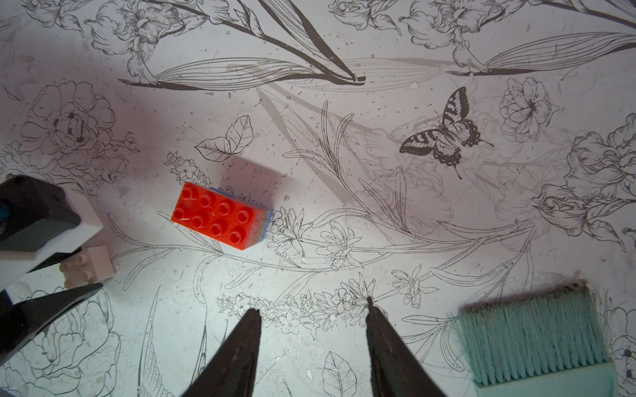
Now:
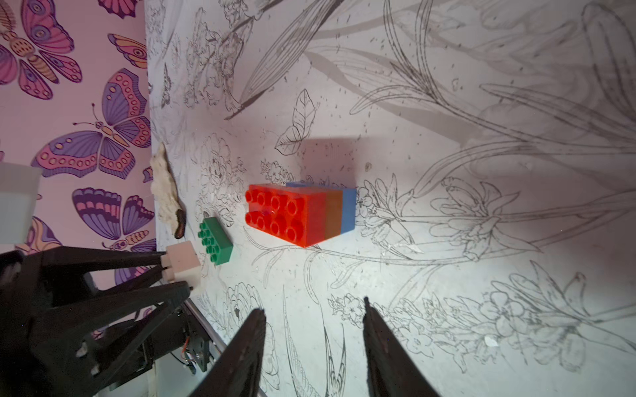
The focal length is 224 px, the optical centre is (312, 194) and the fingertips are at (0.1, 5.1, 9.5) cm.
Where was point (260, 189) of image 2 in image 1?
[202, 191]
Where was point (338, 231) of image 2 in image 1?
[257, 241]
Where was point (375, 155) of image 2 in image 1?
[293, 192]
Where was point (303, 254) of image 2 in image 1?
[199, 256]
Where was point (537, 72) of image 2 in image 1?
[379, 184]
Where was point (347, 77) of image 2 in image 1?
[288, 130]
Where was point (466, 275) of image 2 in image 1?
[329, 278]
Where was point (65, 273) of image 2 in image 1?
out of view
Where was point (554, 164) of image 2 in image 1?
[376, 227]
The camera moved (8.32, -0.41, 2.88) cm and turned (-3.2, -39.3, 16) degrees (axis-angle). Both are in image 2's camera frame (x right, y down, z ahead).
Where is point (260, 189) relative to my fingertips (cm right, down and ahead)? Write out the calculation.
Same point in image 1: (202, 191)
Lens distortion: small
Corrected for the turn = (202, 191) rotated by (3.2, 39.3, -16) degrees = (364, 186)
Disparity in x = 364 − 260 = 104 px
Pixels from centre = 364 − 312 = 52 px
Depth = (focal length × move right − pixels from centre × move ahead) / disparity = (224 × 8.32 − 52 × 2.88) / 104 = (1863.68 − 149.76) / 104 = 1713.92 / 104 = 16.5 cm
Right of the camera = (x − centre x) × depth / focal length = (260 − 312) × 16.5 / 224 = -3.8 cm
Down from the camera = (y − centre y) × depth / focal length = (189 − 194) × 16.5 / 224 = -0.4 cm
Offset = (right, down, depth) − fingertips = (-3.8, -0.4, 16.5) − (0.1, 5.1, 9.5) = (-3.9, -5.5, 7.0) cm
Would closing now pinch that exact spot? no
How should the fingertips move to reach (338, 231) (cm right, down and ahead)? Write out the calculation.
Same point in image 1: (257, 241)
Lens distortion: small
Corrected for the turn = (257, 241) rotated by (3.2, 39.3, -16) degrees = (432, 223)
Disparity in x = 432 − 338 = 94 px
Pixels from centre = 432 − 312 = 120 px
Depth = (focal length × move right − pixels from centre × move ahead) / disparity = (224 × 8.32 − 120 × 2.88) / 94 = (1863.68 − 345.6) / 94 = 1518.08 / 94 = 16.1 cm
Right of the camera ≈ 1.9 cm
Down from the camera ≈ 2.5 cm
Offset = (right, down, depth) − fingertips = (1.9, 2.5, 16.1) − (0.1, 5.1, 9.5) = (1.8, -2.6, 6.6) cm
Would closing now pinch that exact spot? no
